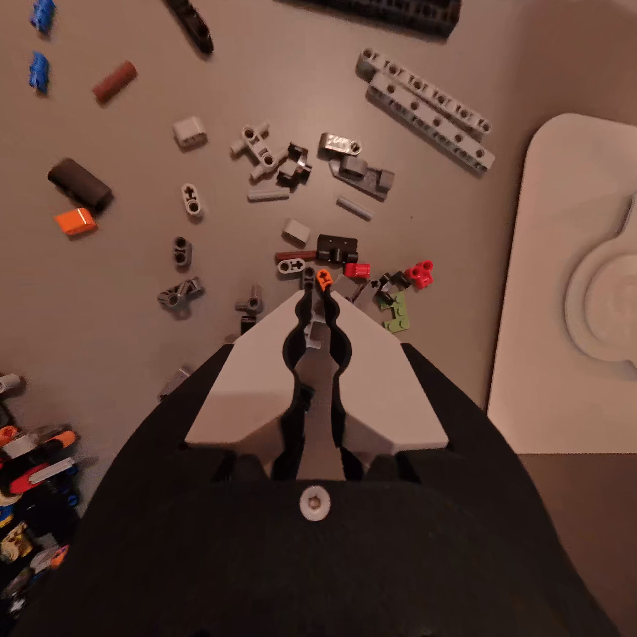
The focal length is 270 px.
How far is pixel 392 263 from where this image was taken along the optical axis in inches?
6.63

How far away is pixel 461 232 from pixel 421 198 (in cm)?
3.5

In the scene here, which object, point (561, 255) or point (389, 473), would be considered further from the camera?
point (561, 255)

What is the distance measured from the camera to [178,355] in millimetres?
156

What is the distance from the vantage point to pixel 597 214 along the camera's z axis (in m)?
0.179

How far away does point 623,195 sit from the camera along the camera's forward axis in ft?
0.591

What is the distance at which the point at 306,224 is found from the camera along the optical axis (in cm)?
15.9

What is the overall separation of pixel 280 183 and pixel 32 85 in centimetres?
12.2

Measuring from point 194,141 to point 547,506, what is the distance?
345mm

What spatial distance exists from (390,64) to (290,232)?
0.108 m

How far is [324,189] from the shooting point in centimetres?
15.8

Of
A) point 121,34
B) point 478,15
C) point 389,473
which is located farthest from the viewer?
point 478,15

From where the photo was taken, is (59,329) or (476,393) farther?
(476,393)

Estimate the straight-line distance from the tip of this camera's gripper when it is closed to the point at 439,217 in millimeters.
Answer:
92

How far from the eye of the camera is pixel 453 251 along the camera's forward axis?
6.81 inches

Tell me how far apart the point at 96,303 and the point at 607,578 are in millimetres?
427

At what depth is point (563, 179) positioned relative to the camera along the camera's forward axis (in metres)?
0.173

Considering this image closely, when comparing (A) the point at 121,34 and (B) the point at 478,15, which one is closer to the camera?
(A) the point at 121,34

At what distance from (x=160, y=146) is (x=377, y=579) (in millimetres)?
192

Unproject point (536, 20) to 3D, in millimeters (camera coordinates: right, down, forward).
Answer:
(133, -182, 163)

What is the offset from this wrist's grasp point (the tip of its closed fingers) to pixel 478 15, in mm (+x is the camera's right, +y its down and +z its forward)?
(94, -165, 6)

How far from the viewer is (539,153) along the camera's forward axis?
0.555 ft

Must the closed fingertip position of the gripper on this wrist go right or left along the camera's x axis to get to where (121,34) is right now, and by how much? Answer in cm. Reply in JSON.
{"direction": "left", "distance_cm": 10.0}

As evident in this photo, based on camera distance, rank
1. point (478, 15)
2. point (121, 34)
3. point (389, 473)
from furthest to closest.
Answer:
point (478, 15)
point (121, 34)
point (389, 473)

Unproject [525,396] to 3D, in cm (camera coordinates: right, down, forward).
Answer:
(14.5, 5.5, 18.7)

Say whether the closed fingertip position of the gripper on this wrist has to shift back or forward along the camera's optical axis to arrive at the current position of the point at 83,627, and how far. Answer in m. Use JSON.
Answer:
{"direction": "back", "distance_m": 0.116}

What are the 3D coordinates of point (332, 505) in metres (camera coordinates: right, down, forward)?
(0.003, 0.035, 0.050)
